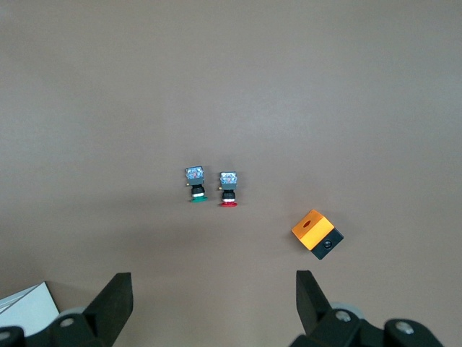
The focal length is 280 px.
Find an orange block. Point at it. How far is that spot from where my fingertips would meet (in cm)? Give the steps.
Where the fingertips would meet: pixel (214, 276), depth ≈ 16.4 cm
Orange block: pixel (313, 228), depth ≈ 58.0 cm
Ahead = object depth - fingertip depth = 58.0 - 16.4 = 41.6 cm
Right of the fingertips ≈ 17.9 cm
Down from the fingertips ≈ 5.1 cm
Total distance = sqrt(ahead^2 + right^2 + down^2) = sqrt(41.6^2 + 17.9^2 + 5.1^2) = 45.6 cm
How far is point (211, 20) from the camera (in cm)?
60.1
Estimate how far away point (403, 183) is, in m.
0.65
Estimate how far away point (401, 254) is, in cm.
67.0
